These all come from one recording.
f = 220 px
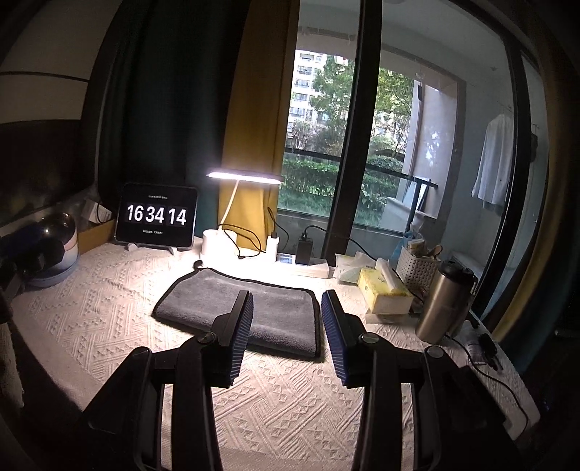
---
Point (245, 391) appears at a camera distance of 9.6 inches.
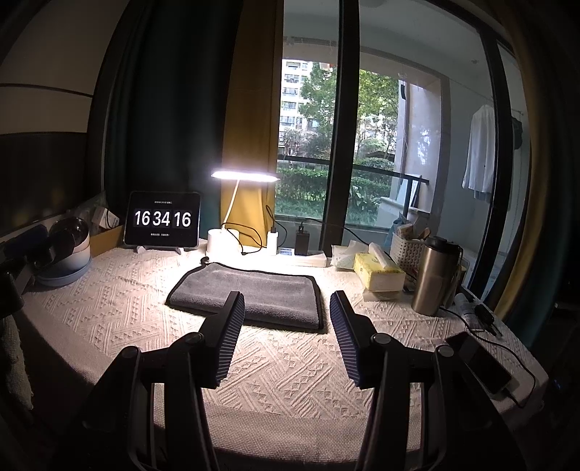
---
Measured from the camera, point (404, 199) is 87.1 inches away.
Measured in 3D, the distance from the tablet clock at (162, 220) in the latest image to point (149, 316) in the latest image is 14.4 inches.
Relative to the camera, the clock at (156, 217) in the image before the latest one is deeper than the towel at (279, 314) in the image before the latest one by 6.0 inches.
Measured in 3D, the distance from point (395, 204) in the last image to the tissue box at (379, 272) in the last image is 87.4 inches.
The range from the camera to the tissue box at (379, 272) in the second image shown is 17.9 inches.
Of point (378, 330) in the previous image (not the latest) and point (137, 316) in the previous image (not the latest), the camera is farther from point (378, 330) in the previous image (not the latest).
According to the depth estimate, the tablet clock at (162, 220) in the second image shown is 24.1 inches from the camera.
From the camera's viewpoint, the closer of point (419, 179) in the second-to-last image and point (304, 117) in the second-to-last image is point (304, 117) in the second-to-last image.
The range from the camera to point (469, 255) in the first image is 71.6 inches.
